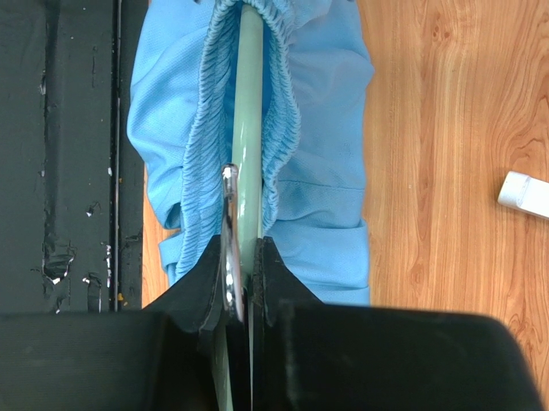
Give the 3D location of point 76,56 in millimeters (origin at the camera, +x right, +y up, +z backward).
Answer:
(-184, 139, -324)

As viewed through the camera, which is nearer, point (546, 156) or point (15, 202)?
point (15, 202)

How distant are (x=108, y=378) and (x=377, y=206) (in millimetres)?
346

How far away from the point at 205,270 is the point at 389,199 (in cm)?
28.6

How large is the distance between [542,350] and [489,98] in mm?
247

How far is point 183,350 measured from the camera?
4.8cm

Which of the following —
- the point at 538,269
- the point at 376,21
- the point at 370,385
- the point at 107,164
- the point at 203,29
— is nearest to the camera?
the point at 370,385

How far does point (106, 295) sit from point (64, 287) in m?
0.040

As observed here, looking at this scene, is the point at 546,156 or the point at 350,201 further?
the point at 546,156

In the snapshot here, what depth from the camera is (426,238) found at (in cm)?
36.4

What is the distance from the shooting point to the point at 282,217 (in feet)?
1.045

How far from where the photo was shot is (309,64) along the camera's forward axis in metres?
0.304

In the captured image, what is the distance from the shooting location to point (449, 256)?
0.367 metres

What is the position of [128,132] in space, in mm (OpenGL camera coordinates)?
(-129, 65, -312)

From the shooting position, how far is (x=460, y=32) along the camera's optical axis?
14.19 inches

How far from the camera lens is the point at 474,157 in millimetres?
366

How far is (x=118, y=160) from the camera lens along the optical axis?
0.337 metres
